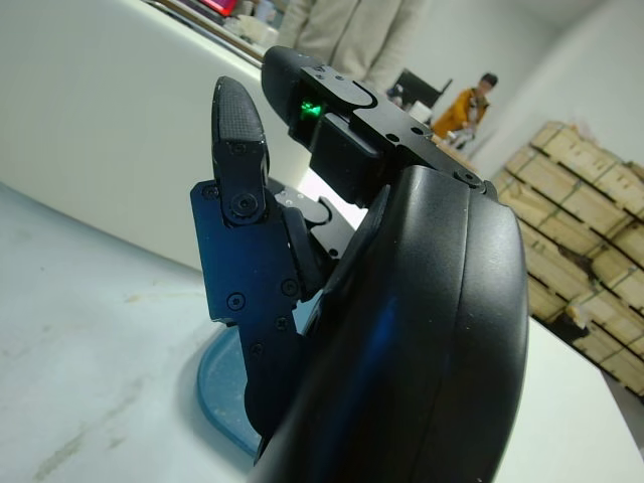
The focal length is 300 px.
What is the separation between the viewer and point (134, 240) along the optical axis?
0.760 ft

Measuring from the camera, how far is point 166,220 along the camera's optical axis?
0.741 feet

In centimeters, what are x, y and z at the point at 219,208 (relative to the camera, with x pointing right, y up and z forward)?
(-2.4, 0.7, 7.9)

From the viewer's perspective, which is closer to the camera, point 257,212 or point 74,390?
point 257,212

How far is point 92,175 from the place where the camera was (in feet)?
0.676

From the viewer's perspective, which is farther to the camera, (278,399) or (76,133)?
(76,133)

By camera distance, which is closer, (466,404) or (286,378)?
(466,404)

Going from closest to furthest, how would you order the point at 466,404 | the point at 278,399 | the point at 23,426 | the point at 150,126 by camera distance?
the point at 466,404 → the point at 278,399 → the point at 23,426 → the point at 150,126

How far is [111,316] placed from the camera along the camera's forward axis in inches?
7.23

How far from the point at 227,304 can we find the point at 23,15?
0.681ft

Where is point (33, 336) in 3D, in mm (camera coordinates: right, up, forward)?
(-148, -52, 157)

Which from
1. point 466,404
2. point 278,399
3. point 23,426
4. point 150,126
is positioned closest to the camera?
point 466,404

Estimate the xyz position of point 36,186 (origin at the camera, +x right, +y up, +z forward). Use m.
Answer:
(-0.194, 0.036, 0.210)

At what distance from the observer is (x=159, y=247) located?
0.229 metres

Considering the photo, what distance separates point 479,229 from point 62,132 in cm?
24.0

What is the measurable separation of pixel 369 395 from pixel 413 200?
0.041 metres

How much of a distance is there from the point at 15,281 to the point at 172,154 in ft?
0.381

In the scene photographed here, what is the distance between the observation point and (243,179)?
8.0 cm

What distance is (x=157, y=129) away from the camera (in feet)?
0.626

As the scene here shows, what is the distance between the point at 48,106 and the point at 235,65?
0.118 meters

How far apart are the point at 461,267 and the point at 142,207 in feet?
0.734

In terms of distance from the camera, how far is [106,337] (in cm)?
17.4

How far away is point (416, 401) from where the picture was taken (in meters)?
0.049
